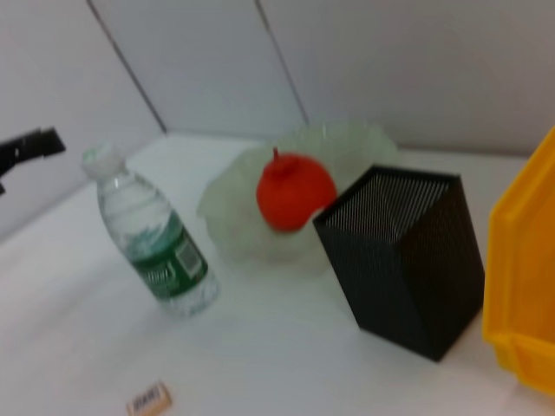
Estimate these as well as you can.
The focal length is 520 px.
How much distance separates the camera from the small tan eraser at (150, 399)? 41.6 cm
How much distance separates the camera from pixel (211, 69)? 77.6 cm
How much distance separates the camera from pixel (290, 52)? 63.7 cm
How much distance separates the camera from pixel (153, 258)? 46.3 cm
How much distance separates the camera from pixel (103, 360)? 50.1 cm
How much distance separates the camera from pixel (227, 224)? 54.5 cm
